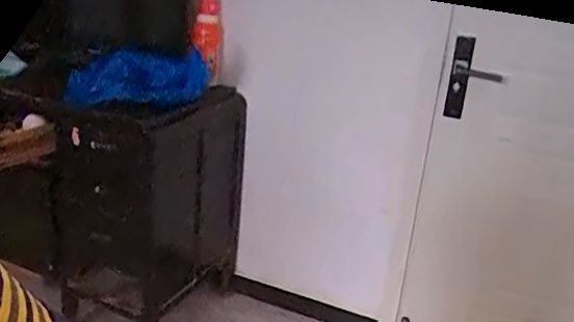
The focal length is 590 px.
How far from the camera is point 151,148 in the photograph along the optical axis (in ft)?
4.668

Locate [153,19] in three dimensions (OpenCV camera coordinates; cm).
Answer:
(-33.6, -35.7, 147.4)

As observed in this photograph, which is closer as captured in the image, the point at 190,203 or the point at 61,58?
the point at 61,58

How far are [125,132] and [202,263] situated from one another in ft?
2.421

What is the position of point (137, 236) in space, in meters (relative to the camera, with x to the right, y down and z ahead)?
(-0.386, 0.195, 1.513)

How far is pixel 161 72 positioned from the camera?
4.754 ft

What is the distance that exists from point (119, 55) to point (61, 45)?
0.698 feet

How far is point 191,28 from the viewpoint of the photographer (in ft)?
5.077

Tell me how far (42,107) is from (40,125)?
0.046 m

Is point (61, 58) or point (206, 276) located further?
point (206, 276)

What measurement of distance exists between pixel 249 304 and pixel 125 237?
779 mm

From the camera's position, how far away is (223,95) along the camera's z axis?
163.4 centimetres

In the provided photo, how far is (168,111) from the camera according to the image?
1.426 meters

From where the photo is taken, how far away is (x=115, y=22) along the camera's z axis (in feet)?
4.981

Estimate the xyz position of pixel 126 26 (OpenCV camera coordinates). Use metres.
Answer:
(-0.409, -0.343, 1.490)

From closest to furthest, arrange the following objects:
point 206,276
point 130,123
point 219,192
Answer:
1. point 130,123
2. point 219,192
3. point 206,276

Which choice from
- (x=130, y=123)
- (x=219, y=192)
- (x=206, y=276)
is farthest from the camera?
(x=206, y=276)

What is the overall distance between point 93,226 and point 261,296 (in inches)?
36.41

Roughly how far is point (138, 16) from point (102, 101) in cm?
23.4

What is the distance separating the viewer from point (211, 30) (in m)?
1.564

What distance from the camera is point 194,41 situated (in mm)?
1548

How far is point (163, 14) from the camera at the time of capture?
1471mm
